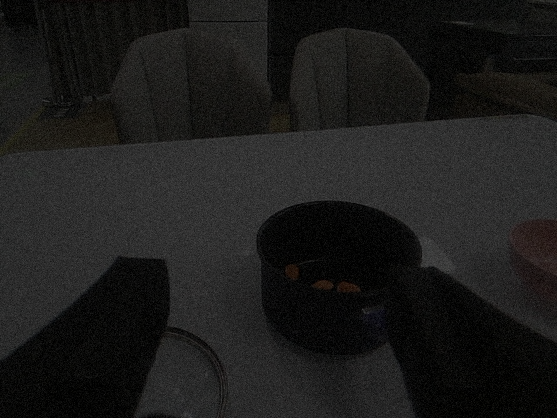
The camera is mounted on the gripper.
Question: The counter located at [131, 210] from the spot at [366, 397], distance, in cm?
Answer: 45.8 cm

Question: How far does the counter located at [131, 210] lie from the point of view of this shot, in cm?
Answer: 68.1 cm

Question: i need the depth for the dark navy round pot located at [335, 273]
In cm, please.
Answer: 53.1 cm

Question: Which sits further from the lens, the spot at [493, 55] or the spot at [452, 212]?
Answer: The spot at [493, 55]

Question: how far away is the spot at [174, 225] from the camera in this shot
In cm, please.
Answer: 64.0 cm

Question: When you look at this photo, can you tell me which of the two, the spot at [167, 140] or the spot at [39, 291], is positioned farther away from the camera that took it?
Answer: The spot at [167, 140]

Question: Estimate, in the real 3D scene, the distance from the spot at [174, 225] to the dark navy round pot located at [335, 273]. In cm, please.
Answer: 25.7 cm

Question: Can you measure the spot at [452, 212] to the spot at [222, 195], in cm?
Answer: 37.4 cm

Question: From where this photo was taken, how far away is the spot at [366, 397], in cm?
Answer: 38.4 cm

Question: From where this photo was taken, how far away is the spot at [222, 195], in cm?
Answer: 72.7 cm

